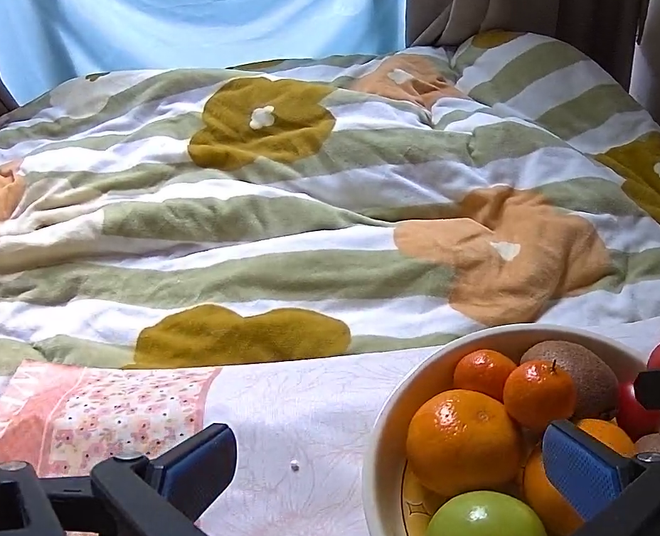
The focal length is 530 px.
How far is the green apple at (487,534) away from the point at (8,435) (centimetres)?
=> My estimate is 31.2 centimetres.
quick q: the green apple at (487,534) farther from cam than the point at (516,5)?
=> no
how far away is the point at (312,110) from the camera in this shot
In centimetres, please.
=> I'd estimate 85.8 centimetres.
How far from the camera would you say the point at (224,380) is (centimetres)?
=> Somewhere near 35.0 centimetres.
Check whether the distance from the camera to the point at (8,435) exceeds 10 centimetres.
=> yes
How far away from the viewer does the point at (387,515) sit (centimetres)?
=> 23.3 centimetres from the camera.
